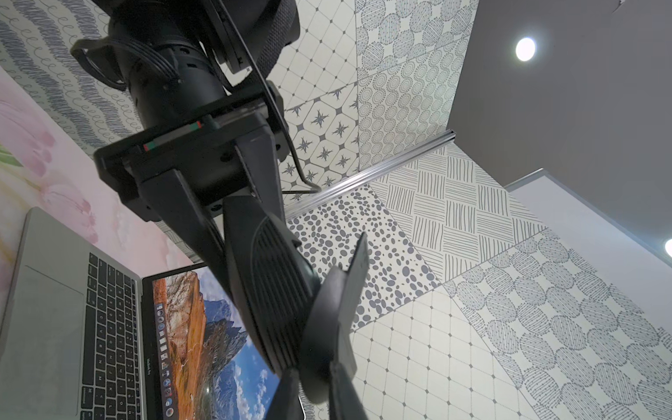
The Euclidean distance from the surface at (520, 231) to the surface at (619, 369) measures 32.4cm.
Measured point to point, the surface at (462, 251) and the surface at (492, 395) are 31.9cm apart.
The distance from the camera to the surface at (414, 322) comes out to 73.0cm.
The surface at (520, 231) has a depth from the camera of 83.6cm.
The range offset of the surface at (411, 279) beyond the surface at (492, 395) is 16.3cm.
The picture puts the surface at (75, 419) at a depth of 28.0cm.
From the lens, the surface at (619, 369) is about 63.7cm away.
